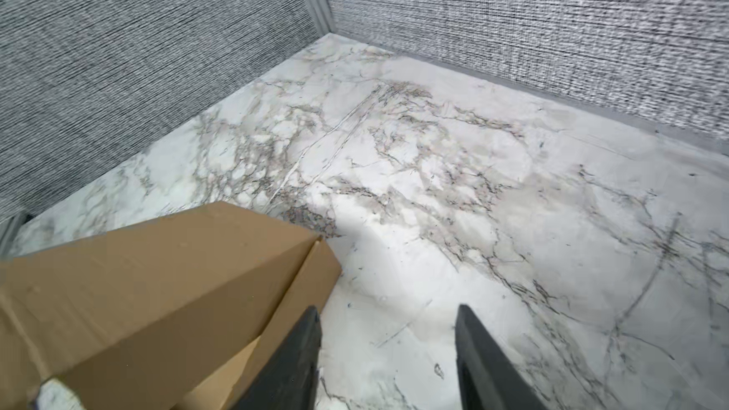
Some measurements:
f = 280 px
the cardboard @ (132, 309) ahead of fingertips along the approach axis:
31 mm
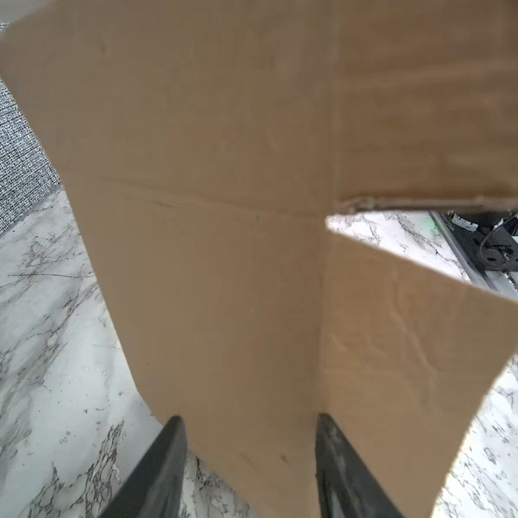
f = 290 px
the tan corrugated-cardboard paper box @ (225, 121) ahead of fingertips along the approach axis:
16 mm
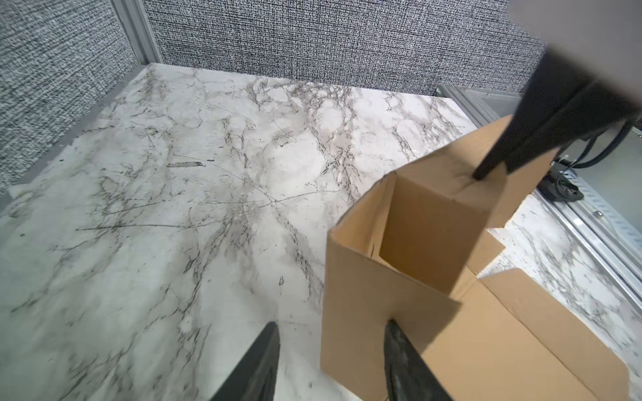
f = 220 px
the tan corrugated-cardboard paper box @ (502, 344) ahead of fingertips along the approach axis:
72 mm
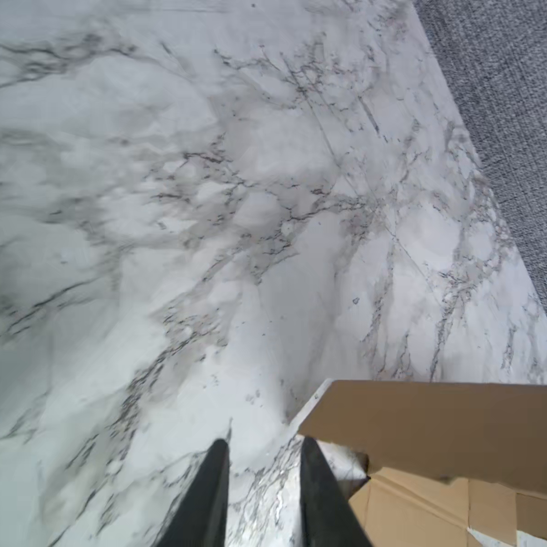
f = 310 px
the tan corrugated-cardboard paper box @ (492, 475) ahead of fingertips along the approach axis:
7 mm
